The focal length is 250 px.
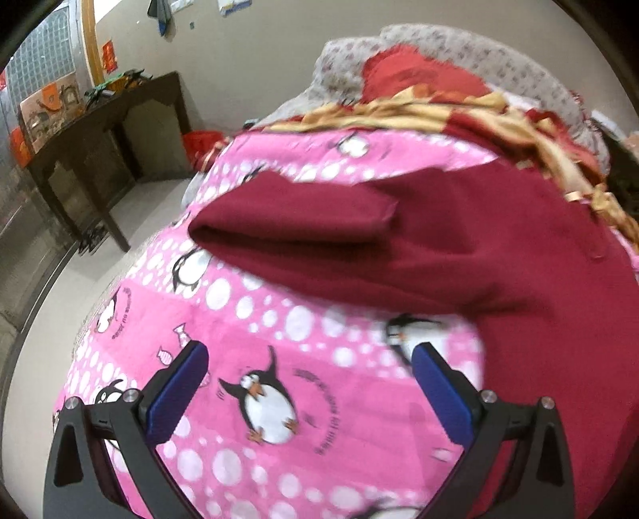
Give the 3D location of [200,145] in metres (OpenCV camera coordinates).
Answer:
(-0.644, -0.757, 1.215)

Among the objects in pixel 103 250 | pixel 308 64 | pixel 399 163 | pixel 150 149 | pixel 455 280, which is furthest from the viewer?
pixel 150 149

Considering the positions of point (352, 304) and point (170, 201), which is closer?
point (352, 304)

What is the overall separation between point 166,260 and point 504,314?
0.985 feet

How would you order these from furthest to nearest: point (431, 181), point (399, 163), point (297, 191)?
point (399, 163), point (297, 191), point (431, 181)

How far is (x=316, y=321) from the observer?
0.533ft

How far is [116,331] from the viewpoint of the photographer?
0.529 ft

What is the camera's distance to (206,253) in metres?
0.19

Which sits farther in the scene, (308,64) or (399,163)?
(308,64)

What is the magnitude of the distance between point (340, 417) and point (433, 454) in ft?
0.22

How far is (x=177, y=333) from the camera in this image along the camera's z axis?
153 millimetres

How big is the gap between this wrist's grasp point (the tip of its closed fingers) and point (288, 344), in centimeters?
2.8

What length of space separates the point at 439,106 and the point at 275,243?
1.339 feet

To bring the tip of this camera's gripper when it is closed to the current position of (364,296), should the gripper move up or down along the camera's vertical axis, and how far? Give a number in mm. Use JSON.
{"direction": "up", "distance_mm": 20}

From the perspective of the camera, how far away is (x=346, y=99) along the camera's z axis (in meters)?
0.66

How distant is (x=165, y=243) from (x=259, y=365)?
0.18 meters

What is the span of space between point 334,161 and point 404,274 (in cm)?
16.1

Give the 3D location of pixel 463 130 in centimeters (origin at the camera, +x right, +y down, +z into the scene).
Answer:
(21.0, -19.4, 24.2)

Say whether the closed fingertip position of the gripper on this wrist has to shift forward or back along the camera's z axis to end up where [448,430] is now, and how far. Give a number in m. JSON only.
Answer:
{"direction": "back", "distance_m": 0.065}

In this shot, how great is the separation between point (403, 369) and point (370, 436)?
0.05 metres

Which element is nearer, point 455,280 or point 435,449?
point 435,449

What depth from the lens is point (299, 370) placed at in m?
0.14

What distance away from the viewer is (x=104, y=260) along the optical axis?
3.597 ft

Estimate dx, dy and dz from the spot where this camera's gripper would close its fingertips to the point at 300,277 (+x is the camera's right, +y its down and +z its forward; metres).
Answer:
(-0.005, -0.032, 0.030)

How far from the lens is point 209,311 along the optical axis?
0.16 metres

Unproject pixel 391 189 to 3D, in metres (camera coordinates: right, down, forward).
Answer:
(0.069, -0.069, 0.187)

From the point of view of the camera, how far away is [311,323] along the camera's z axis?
16.1 centimetres
